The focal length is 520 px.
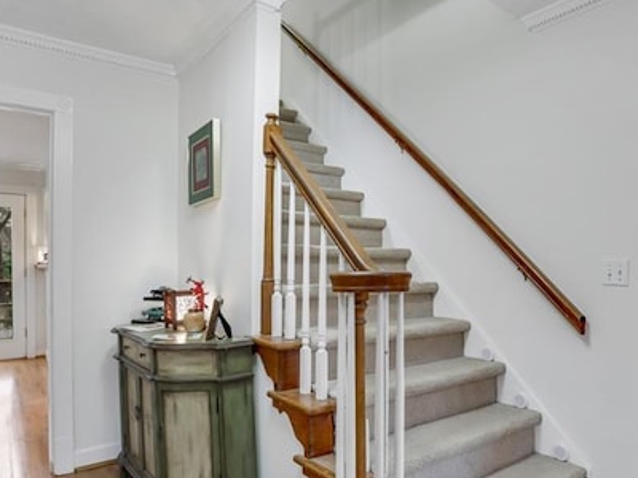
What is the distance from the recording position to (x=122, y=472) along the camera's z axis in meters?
2.90

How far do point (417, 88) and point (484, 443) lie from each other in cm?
205

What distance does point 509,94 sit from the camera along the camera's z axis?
2.54m

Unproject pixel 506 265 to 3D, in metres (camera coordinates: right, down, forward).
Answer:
(0.93, 0.13, 2.49)

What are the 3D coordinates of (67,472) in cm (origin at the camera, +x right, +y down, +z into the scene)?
(-138, 130, 301)

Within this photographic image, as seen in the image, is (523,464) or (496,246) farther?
(496,246)

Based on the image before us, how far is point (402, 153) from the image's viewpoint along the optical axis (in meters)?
3.19

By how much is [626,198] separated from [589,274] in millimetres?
353

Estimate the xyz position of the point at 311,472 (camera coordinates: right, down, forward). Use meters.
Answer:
(-0.02, 0.83, 1.83)

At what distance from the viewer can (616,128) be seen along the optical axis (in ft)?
6.81

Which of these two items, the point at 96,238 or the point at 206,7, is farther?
the point at 96,238

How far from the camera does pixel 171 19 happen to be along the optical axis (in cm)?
282

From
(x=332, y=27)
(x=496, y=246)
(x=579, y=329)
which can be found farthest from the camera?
(x=332, y=27)

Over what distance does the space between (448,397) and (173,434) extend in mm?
1233

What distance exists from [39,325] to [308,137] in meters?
4.96

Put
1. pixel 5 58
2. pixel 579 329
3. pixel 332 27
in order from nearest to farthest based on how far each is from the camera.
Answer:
pixel 579 329
pixel 5 58
pixel 332 27

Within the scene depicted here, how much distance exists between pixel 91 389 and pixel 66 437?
0.91 ft

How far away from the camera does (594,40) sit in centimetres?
219

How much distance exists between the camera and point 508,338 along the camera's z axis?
2465mm

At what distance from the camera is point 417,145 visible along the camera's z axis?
10.2 ft

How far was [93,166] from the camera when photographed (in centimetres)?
321

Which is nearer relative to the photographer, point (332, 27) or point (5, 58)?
point (5, 58)

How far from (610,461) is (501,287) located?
91 cm
